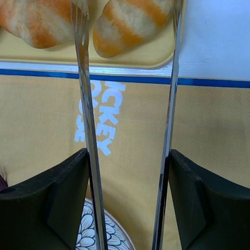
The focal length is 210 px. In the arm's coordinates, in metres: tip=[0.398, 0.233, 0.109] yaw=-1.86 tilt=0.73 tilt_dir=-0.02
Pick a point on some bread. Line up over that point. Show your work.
Bread: pixel (130, 26)
Where the gripper would land: (148, 128)
Gap right in the image: about -0.014 m
Gap up in the image: about 0.106 m
Image right, in the arm's axes = (cos(yaw), sin(yaw)) = (cos(-1.86), sin(-1.86)) = (-0.285, -0.958)
Image up, in the arm's axes = (-sin(yaw), cos(yaw)) = (0.958, -0.285)
Move = gap right * image right + gap up * image up = -0.014 * (-0.285, -0.958) + 0.106 * (0.958, -0.285) = (0.106, -0.017) m
Target = tip + move = (0.398, 0.233) + (0.106, -0.017) = (0.504, 0.216) m
Length of the move = sqrt(0.106^2 + (-0.017)^2) = 0.107 m
Lined up before the move (within 0.02 m)? 0.107 >= 0.02, so no
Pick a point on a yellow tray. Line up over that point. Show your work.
Yellow tray: pixel (140, 58)
Where the gripper would land: (148, 128)
Gap right in the image: about -0.009 m
Gap up in the image: about 0.081 m
Image right, in the arm's axes = (cos(yaw), sin(yaw)) = (cos(-1.86), sin(-1.86)) = (-0.285, -0.958)
Image up, in the arm's axes = (-sin(yaw), cos(yaw)) = (0.958, -0.285)
Move = gap right * image right + gap up * image up = -0.009 * (-0.285, -0.958) + 0.081 * (0.958, -0.285) = (0.080, -0.014) m
Target = tip + move = (0.398, 0.233) + (0.080, -0.014) = (0.478, 0.219) m
Length of the move = sqrt(0.080^2 + (-0.014)^2) = 0.081 m
Lined up before the move (within 0.02 m)? 0.081 >= 0.02, so no
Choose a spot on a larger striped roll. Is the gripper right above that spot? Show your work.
Larger striped roll: pixel (36, 21)
Where the gripper would land: (148, 128)
Gap right in the image: about -0.107 m
Gap up in the image: about 0.115 m
Image right, in the arm's axes = (cos(yaw), sin(yaw)) = (cos(-1.86), sin(-1.86)) = (-0.285, -0.958)
Image up, in the arm's axes = (-sin(yaw), cos(yaw)) = (0.958, -0.285)
Move = gap right * image right + gap up * image up = -0.107 * (-0.285, -0.958) + 0.115 * (0.958, -0.285) = (0.141, 0.070) m
Target = tip + move = (0.398, 0.233) + (0.141, 0.070) = (0.539, 0.303) m
Length of the move = sqrt(0.141^2 + 0.070^2) = 0.157 m
Lined up (within 0.02 m)? 0.157 >= 0.02, so no
